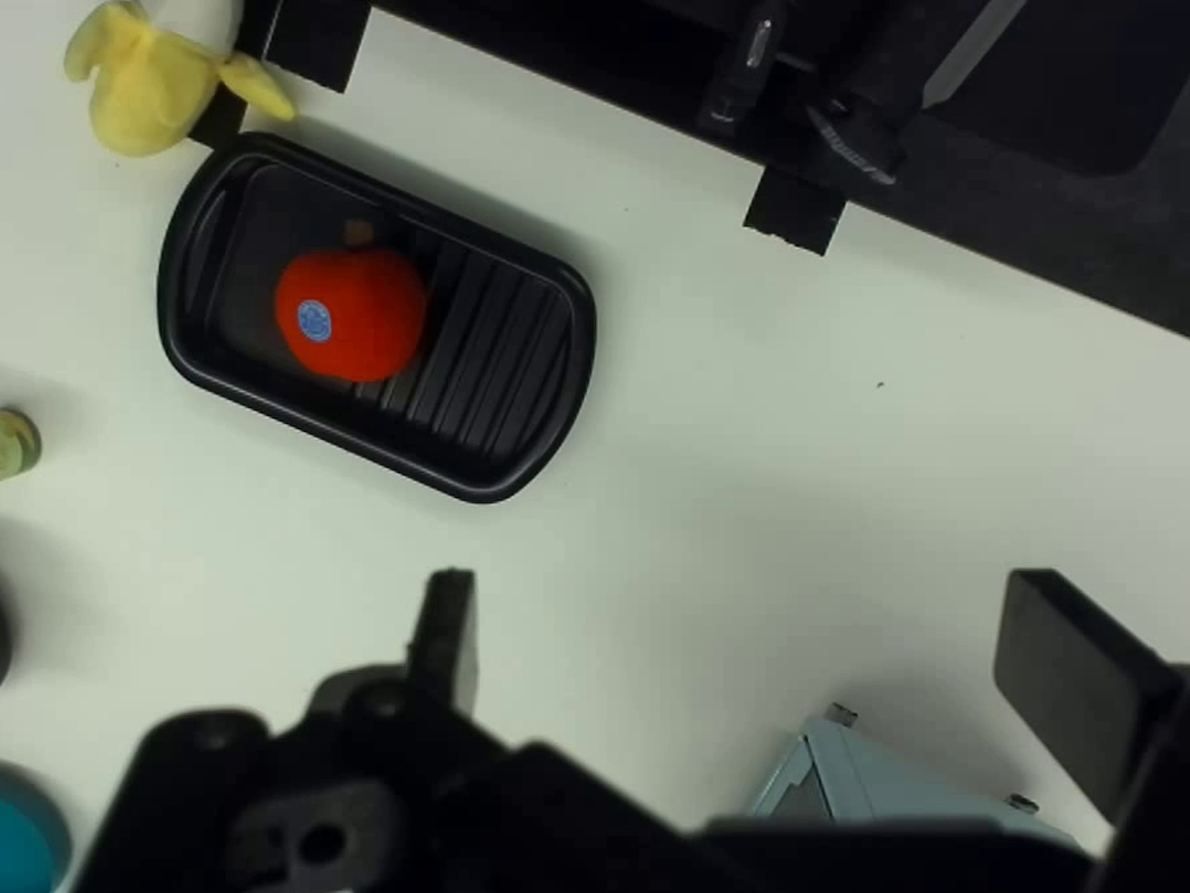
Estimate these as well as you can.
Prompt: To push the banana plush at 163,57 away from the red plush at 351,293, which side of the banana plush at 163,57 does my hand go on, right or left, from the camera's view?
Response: right

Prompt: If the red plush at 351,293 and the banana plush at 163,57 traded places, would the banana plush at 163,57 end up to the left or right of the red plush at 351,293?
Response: right

